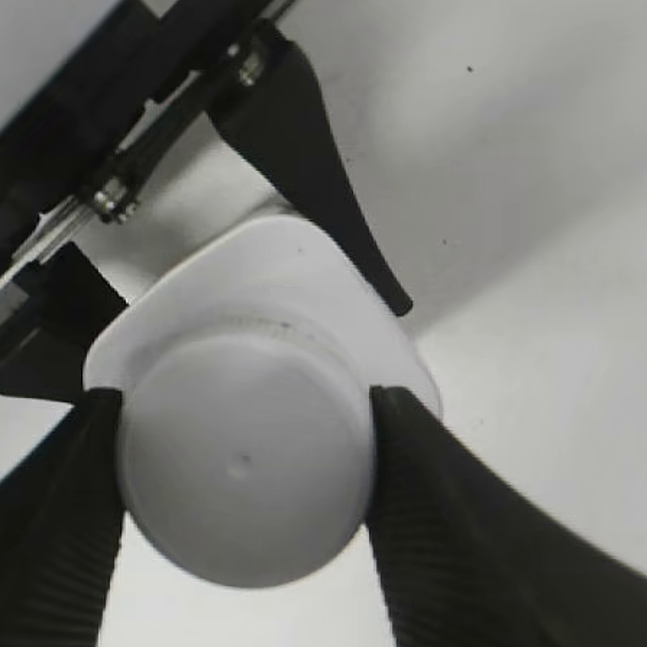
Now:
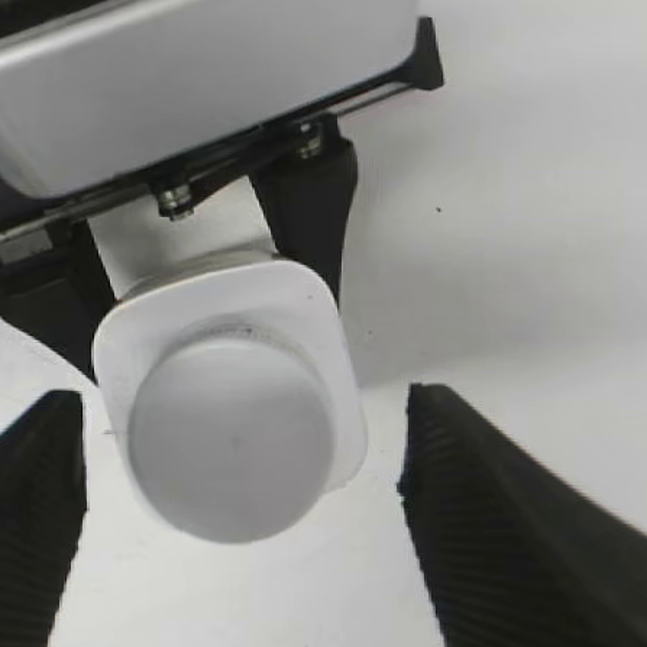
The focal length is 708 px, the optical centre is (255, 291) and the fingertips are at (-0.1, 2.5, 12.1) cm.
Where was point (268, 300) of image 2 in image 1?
[251, 272]
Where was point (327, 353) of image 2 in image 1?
[341, 311]
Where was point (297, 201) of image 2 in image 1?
[259, 139]
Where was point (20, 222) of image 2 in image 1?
out of view
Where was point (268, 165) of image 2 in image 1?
[210, 112]
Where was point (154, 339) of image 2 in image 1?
[137, 364]
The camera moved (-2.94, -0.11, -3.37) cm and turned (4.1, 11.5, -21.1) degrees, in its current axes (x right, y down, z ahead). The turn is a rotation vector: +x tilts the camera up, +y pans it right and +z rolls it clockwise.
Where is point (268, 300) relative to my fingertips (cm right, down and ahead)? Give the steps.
In image 1: (251, 272)
Lens distortion: small
Corrected for the turn = (251, 272) rotated by (-4.1, -11.5, 21.1) degrees = (108, 295)
Disparity in x = 108 - 268 = -160 px
Pixels from centre = 108 - 255 = -147 px
Depth = (focal length * move right - pixels from centre * move ahead) / disparity = (708 * (-2.94) - (-147) * (-3.37)) / (-160) = (-2081.52 - 495.39) / (-160) = -2576.91 / (-160) = 16.1 cm
Right of the camera = (x - centre x) * depth / focal length = (268 - 255) * 16.1 / 708 = 0.3 cm
Down from the camera = (y - centre y) * depth / focal length = (300 - 291) * 16.1 / 708 = 0.2 cm
Offset = (right, down, depth) - fingertips = (0.3, 0.2, 16.1) - (-0.1, 2.5, 12.1) = (0.4, -2.3, 4.0) cm
Is that point where the fingertips would close? no
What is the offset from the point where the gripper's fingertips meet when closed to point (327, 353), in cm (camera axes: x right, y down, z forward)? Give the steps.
In image 1: (341, 311)
Lens distortion: small
Corrected for the turn = (341, 311) rotated by (-4.1, -11.5, 21.1) degrees = (179, 365)
Disparity in x = 179 - 327 = -148 px
Pixels from centre = 179 - 255 = -76 px
Depth = (focal length * move right - pixels from centre * move ahead) / disparity = (708 * (-2.94) - (-76) * (-3.37)) / (-148) = (-2081.52 - 256.12) / (-148) = -2337.64 / (-148) = 15.8 cm
Right of the camera = (x - centre x) * depth / focal length = (327 - 255) * 15.8 / 708 = 1.6 cm
Down from the camera = (y - centre y) * depth / focal length = (353 - 291) * 15.8 / 708 = 1.4 cm
Offset = (right, down, depth) - fingertips = (1.6, 1.4, 15.8) - (-0.1, 2.5, 12.1) = (1.7, -1.1, 3.7) cm
Is that point where the fingertips would close? no
